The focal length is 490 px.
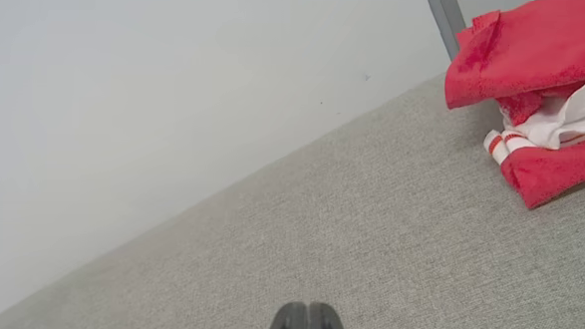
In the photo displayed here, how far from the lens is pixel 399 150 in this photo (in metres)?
0.347

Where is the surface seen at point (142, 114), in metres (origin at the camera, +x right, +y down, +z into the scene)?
(-0.198, -0.064, 0.677)

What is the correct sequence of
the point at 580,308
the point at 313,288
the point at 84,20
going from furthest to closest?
the point at 84,20, the point at 313,288, the point at 580,308

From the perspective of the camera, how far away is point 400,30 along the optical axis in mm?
634

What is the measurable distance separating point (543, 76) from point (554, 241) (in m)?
0.084

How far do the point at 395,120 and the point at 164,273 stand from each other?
22.0cm

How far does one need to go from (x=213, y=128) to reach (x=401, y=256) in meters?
0.470

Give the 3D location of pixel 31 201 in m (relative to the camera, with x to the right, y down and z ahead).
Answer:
(-0.382, 0.055, 0.725)

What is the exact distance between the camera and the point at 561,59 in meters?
0.254

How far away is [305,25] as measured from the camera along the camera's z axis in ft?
2.076

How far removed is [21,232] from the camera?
0.732 m

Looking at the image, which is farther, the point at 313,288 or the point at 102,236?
the point at 102,236

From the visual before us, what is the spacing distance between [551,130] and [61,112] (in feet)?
2.009

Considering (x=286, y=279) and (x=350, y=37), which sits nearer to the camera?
(x=286, y=279)

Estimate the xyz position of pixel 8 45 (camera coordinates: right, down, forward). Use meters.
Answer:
(-0.344, -0.141, 0.638)

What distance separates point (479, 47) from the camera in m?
0.298

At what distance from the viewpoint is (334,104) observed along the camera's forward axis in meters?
0.676

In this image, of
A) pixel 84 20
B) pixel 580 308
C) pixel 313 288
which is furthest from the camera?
pixel 84 20

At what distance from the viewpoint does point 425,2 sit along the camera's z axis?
618mm

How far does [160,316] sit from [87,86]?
0.420 m

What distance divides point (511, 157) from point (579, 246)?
0.180 feet

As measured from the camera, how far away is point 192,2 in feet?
2.038

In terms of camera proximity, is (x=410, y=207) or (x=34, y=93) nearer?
(x=410, y=207)
